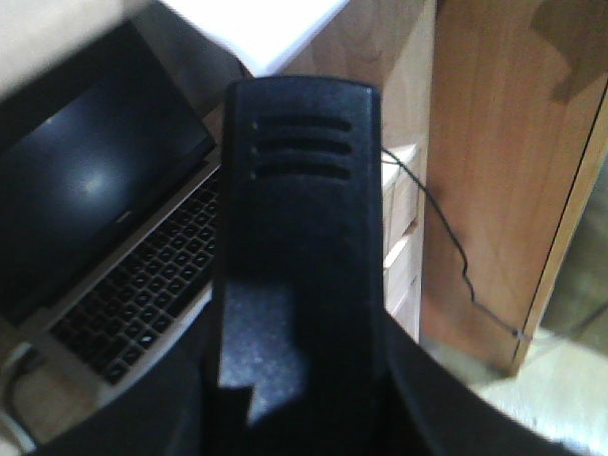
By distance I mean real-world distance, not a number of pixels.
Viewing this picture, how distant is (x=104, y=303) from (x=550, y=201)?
2.112 ft

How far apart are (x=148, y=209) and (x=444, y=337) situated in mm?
943

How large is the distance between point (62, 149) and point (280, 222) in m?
0.504

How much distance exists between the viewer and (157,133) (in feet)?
1.940

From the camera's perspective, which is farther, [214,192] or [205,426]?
[214,192]

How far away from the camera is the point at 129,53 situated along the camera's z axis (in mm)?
560

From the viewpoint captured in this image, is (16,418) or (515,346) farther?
(515,346)

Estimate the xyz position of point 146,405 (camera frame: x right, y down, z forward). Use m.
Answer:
(-0.023, 0.026, 0.074)

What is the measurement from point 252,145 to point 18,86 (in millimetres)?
497

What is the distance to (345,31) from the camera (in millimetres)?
581

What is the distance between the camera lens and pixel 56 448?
64mm

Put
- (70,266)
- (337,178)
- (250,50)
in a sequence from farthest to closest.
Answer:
(70,266)
(250,50)
(337,178)

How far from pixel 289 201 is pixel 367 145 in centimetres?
1.9

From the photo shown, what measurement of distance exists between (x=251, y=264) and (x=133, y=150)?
0.531 metres

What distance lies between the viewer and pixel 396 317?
0.863m

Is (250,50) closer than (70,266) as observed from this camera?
Yes

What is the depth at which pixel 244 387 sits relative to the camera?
80mm

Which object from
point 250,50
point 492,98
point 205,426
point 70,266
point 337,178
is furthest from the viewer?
point 492,98

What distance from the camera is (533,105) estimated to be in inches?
26.14

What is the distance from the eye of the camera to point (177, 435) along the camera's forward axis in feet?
0.218

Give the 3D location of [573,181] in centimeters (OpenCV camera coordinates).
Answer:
(38.2, -6.7, 72.0)

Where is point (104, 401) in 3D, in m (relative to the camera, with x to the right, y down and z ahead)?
(-0.181, 0.157, 0.458)

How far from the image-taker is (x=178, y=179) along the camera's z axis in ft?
2.019
